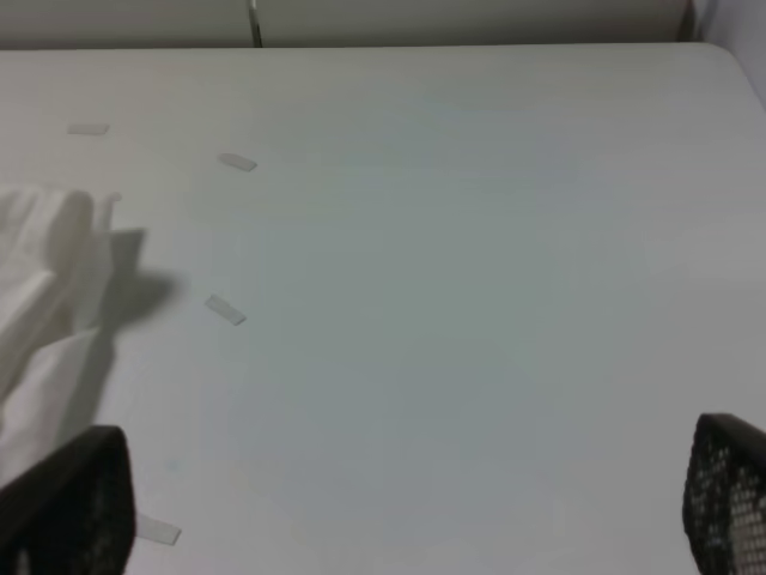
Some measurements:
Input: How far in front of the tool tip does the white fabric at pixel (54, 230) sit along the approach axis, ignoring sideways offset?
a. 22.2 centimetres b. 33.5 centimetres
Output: b
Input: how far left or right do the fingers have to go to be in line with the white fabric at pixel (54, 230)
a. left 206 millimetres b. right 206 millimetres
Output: a
